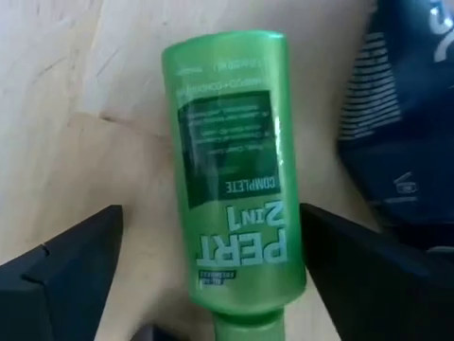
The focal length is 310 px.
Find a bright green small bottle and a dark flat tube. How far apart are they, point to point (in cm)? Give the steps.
Bright green small bottle: pixel (235, 162), depth ≈ 8.2 cm
Dark flat tube: pixel (425, 113), depth ≈ 8.6 cm
Difference across the image ≈ 5.6 cm
Depth difference = 8.6 − 8.2 = 0.4 cm
Straight-line distance = √(difference across the image² + depth difference²) = √(5.6² + 0.4²) = 5.6 cm
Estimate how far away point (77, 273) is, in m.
0.071
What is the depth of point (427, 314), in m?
0.056
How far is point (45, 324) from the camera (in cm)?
5.9
